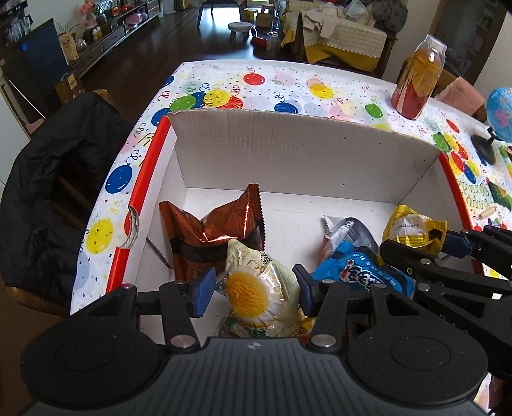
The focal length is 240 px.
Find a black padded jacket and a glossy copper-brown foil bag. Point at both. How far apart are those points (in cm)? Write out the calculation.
Black padded jacket: at (54, 179), depth: about 31.3 cm
Glossy copper-brown foil bag: at (211, 233), depth: about 18.4 cm
Difference in the image plane: about 33.0 cm
Depth difference = 31.3 - 18.4 = 12.9 cm
Straight-line distance = sqrt(difference in the image plane^2 + depth difference^2) = sqrt(33.0^2 + 12.9^2) = 35.4 cm
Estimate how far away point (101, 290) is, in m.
0.21
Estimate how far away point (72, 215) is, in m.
0.38
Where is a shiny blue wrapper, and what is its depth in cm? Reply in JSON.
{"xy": [361, 272], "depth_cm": 16.5}
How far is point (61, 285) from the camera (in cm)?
26.2
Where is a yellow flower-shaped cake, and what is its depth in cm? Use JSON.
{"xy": [259, 288], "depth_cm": 12.5}
